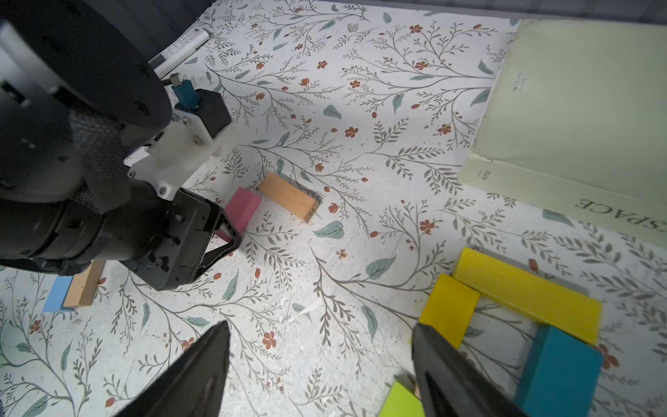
Please say if the teal block at 558,375 is on the left or right of the tool.
Answer: Should be right.
Please say if the green block at 400,402 is on the left or right of the tool.
Answer: Should be right.
Please say if the pink block at 242,209 is on the left or right of the tool.
Answer: Should be left.
